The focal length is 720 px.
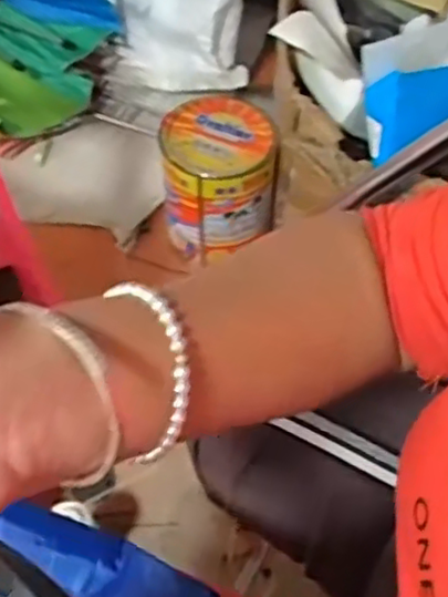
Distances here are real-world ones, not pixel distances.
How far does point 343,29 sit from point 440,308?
0.673 meters

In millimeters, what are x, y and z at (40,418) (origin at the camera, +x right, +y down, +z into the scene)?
(-49, 31, 204)

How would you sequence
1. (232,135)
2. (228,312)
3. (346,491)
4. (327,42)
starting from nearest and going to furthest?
1. (228,312)
2. (346,491)
3. (327,42)
4. (232,135)

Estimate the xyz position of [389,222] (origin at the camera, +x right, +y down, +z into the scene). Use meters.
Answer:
(0.075, -0.034, 0.319)

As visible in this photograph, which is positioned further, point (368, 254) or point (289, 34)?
point (289, 34)

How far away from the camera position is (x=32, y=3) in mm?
1210

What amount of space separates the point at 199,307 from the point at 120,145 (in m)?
0.960

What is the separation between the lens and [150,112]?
119.4cm

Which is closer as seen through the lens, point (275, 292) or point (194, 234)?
point (275, 292)

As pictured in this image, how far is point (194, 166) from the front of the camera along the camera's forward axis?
2.937 feet

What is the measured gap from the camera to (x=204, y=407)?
25.7 centimetres

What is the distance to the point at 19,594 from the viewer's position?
0.184 meters

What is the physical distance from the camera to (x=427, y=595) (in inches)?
9.66

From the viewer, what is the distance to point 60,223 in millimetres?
1099

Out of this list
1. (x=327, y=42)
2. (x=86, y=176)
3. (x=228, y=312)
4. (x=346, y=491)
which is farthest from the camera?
(x=86, y=176)

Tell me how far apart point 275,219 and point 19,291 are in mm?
367

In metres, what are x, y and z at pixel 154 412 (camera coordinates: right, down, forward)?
(-0.021, 0.034, 0.232)

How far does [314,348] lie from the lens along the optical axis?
281 mm

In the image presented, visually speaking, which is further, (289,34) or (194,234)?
(194,234)

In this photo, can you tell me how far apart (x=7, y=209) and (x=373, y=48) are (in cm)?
45.2

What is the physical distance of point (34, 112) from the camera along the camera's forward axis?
3.834 ft

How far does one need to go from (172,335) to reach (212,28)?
939mm

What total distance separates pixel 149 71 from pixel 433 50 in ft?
1.842
